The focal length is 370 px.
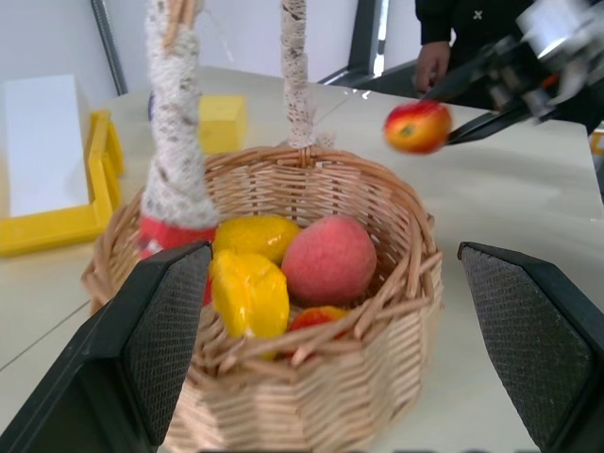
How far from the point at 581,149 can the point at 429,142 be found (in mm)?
341

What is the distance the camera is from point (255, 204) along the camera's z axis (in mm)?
329

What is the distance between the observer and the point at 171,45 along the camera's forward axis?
109mm

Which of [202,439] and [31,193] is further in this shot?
[31,193]

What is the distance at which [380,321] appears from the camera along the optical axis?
6.41 inches

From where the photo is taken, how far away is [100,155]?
371 millimetres

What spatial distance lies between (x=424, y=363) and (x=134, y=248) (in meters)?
0.197

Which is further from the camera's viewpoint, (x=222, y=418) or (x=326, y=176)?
(x=326, y=176)

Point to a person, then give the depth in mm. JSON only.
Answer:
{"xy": [452, 39], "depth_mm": 869}

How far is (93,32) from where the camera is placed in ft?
2.860

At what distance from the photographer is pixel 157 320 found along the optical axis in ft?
0.225

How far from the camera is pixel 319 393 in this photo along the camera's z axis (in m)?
0.168

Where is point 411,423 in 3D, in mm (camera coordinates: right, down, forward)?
(65, 116, 218)

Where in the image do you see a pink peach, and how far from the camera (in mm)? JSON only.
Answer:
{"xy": [330, 260], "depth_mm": 251}

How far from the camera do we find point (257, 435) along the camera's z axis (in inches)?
7.05

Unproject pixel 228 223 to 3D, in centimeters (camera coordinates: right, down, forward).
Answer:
(-6.1, -0.4, 31.2)

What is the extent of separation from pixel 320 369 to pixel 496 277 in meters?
0.095
